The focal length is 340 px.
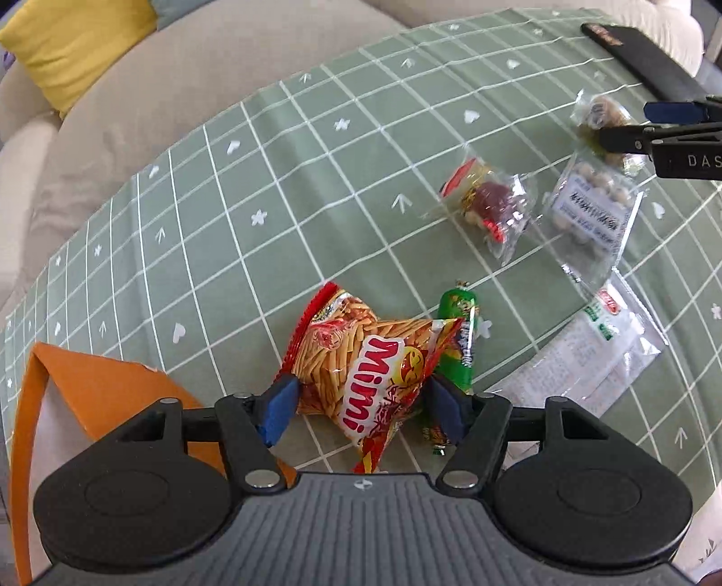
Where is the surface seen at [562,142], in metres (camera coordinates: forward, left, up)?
(0.214, -0.160, 0.128)

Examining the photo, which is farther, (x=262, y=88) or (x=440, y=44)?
(x=262, y=88)

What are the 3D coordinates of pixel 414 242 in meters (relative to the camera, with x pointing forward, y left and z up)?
(0.211, -0.033, 0.038)

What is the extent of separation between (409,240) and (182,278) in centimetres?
17.6

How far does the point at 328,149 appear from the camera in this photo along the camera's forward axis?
248 mm

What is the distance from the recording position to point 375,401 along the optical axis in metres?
0.14

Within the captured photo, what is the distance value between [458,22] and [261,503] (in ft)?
1.50

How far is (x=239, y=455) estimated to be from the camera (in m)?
0.07

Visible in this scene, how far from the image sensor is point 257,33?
33.8cm

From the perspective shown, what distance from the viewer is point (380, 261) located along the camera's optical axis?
0.695ft

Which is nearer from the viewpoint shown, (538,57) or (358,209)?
(358,209)

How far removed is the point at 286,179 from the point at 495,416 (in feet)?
0.74

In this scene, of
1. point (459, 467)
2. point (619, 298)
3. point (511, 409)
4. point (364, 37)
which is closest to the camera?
point (459, 467)

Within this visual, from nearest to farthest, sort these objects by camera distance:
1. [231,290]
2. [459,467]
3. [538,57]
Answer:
[459,467]
[231,290]
[538,57]

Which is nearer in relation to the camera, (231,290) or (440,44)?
(231,290)

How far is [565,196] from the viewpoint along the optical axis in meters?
0.19

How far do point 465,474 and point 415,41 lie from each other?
387mm

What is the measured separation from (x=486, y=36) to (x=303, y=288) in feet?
1.12

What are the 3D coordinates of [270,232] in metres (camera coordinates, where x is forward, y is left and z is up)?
(0.234, 0.067, 0.050)

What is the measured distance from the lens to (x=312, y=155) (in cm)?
24.9

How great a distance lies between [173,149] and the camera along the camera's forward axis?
0.969ft

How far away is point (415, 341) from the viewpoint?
141mm

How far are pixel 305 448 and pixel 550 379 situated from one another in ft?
0.49
